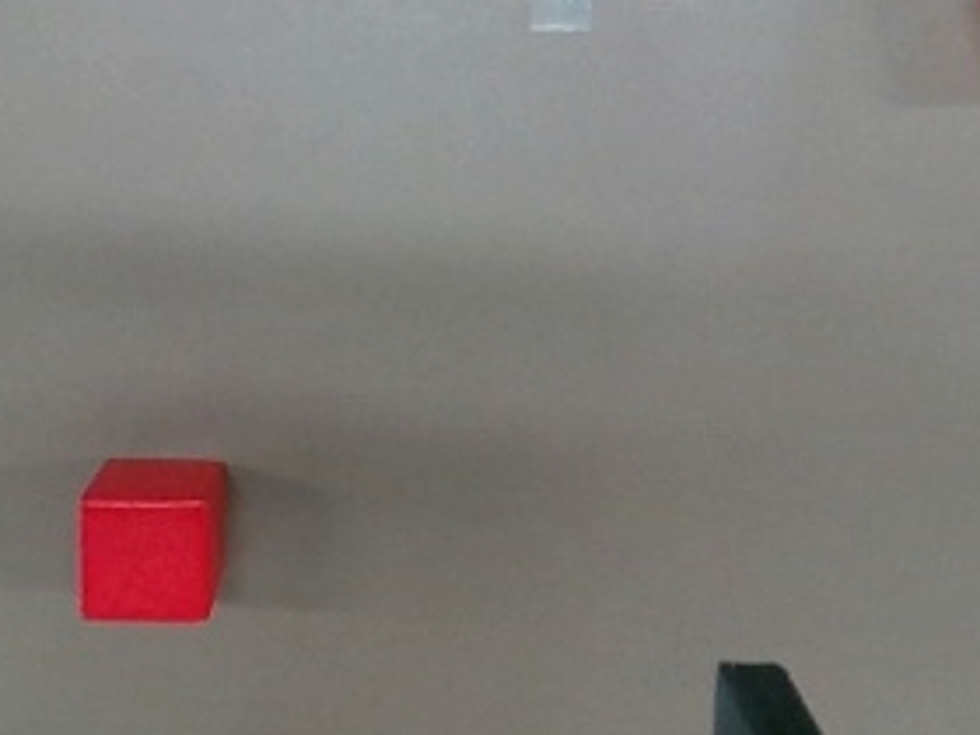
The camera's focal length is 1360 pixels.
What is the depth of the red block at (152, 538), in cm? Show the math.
Physical size ≈ 6.2 cm
Opposite edges: (148, 621), (156, 461)
Size in the image = √((156 − 148)² + (621 − 461)²) = 160 px
Depth = focal length × physical size / size in the image = 1360 × 6.2 / 160 = 52.7 cm
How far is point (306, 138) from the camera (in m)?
0.541
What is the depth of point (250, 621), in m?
0.562
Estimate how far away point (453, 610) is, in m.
0.563
